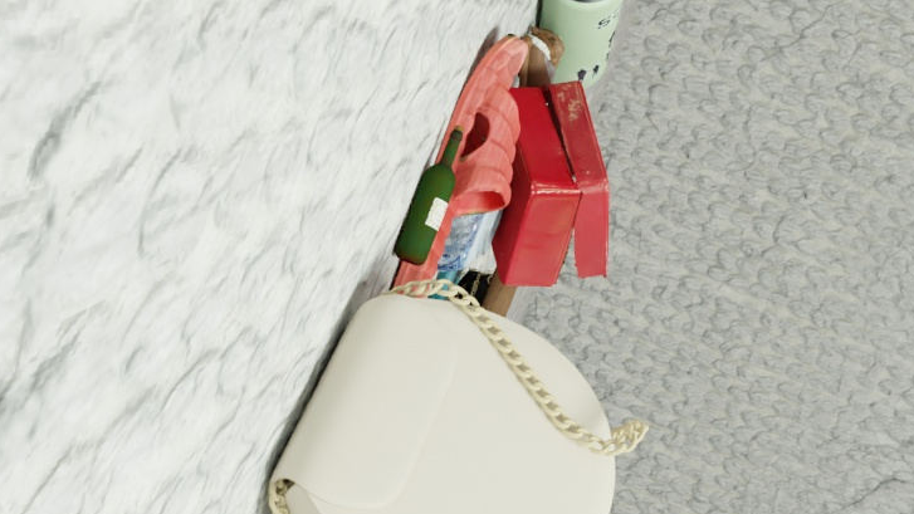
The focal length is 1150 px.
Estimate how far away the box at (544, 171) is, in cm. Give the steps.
Edges: (555, 84), (548, 286)
Actual span ≈ 18.6 cm
Apparent span = sqrt((555 - 548)^2 + (286 - 84)^2) = 202 px
Depth = focal length * actual span / apparent span = 1150 * 18.6 / 202 = 105.9 cm
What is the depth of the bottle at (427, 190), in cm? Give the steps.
Edges: (459, 128), (406, 262)
Actual span ≈ 10.5 cm
Apparent span = sqrt((459 - 406)^2 + (262 - 128)^2) = 144 px
Depth = focal length * actual span / apparent span = 1150 * 10.5 / 144 = 83.9 cm
